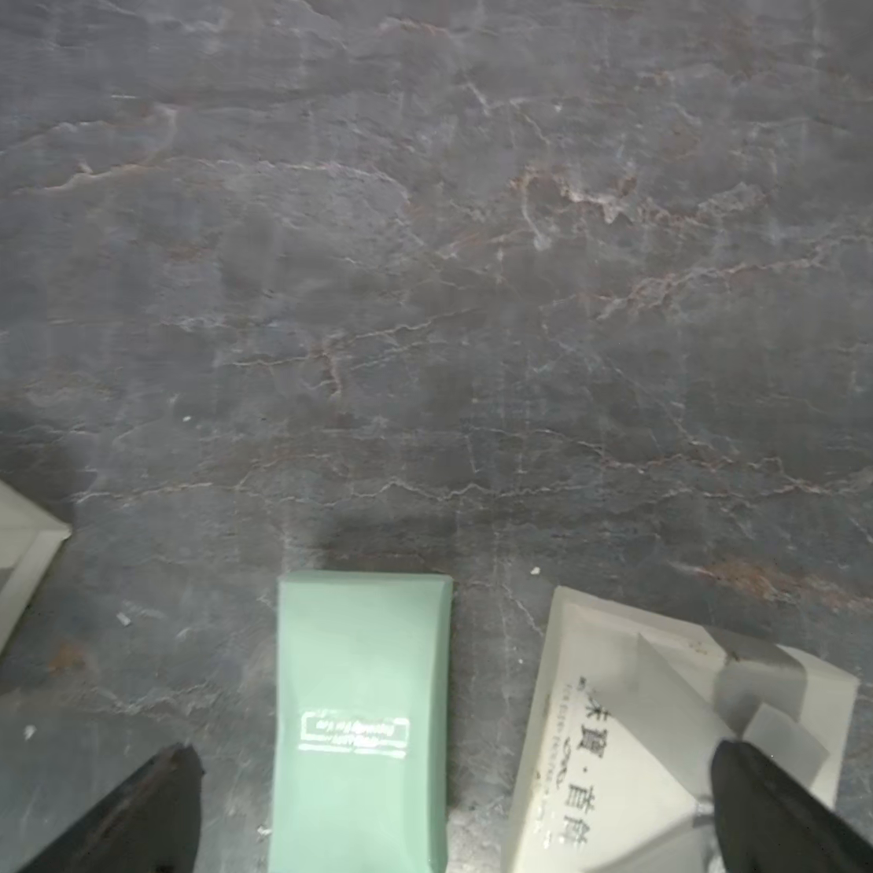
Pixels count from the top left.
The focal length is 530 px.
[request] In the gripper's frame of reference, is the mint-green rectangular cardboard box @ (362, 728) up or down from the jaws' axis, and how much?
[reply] down 41 mm
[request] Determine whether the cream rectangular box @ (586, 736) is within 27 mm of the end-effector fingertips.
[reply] no
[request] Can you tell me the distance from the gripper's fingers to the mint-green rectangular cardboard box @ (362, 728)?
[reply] 65 mm
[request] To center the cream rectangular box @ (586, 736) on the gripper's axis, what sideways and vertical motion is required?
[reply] right 31 mm, then down 29 mm
